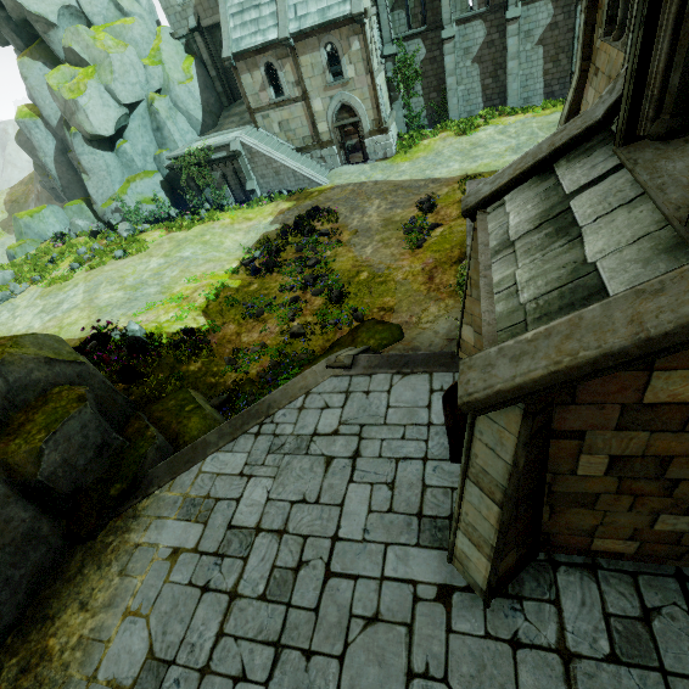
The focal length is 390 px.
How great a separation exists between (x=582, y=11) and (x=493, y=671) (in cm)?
1638

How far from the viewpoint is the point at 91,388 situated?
10.5 m

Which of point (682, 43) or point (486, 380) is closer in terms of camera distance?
point (486, 380)

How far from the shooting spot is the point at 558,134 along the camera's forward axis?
5.82 meters

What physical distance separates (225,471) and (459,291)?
27.6 ft

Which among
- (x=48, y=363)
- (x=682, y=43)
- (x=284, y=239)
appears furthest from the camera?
(x=284, y=239)

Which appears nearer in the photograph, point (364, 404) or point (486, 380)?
point (486, 380)

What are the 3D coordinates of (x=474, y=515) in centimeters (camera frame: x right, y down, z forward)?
(171, 226, 506)

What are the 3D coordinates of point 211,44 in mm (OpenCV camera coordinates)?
(-9311, -20976, 27922)

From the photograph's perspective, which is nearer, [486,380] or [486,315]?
[486,380]

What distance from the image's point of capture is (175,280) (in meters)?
18.9

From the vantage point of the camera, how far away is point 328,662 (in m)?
5.66

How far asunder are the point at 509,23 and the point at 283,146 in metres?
15.3

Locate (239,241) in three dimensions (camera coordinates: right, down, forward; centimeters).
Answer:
(-597, -582, 2240)

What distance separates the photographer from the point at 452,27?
2405cm

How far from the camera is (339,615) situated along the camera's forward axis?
19.9ft

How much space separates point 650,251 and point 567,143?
2.93 metres

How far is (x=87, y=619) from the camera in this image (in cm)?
716

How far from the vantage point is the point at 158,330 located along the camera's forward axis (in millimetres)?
14442

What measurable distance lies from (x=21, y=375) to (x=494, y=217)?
10566 millimetres

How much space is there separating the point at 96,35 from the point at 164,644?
3285 centimetres

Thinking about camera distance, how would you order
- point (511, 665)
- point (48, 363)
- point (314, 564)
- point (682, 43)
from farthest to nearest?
point (48, 363), point (314, 564), point (511, 665), point (682, 43)

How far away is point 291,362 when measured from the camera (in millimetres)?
12626
